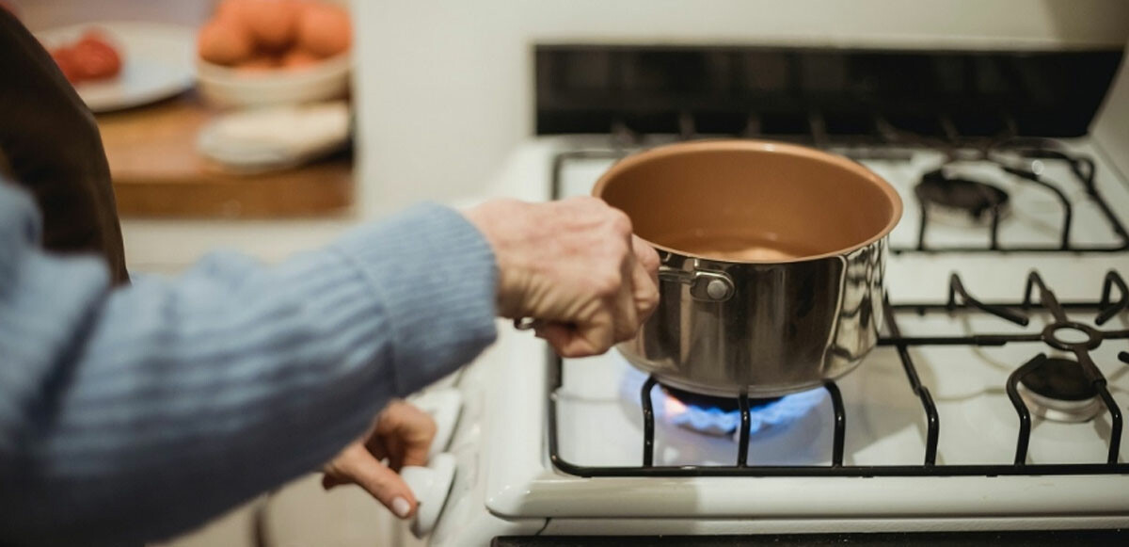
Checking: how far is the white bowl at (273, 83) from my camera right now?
About 179 cm from the camera.
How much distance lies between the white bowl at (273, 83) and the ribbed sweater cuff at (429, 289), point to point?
roughly 87 cm
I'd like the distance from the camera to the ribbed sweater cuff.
I'd estimate 97 cm.
